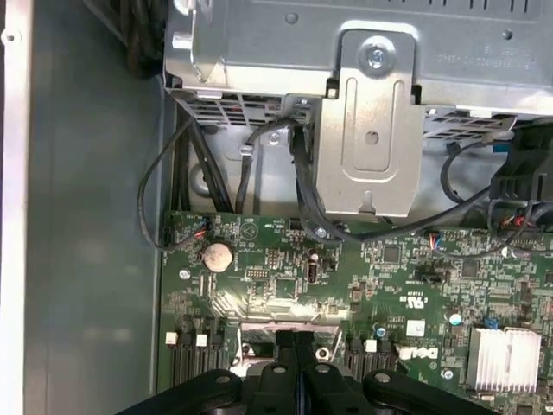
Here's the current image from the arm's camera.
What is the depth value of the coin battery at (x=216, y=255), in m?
It's roughly 0.237m from the lens.
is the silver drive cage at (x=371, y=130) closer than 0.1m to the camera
No.
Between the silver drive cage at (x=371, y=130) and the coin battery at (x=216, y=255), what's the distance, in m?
Around 0.134m.
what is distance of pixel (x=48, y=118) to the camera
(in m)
I'd estimate 0.112m.
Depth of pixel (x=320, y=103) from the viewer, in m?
I'd estimate 0.158m.
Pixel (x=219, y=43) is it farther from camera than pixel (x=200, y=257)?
No.
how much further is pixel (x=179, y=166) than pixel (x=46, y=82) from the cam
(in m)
0.142m.
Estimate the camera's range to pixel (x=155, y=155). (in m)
Looks like 0.219m.
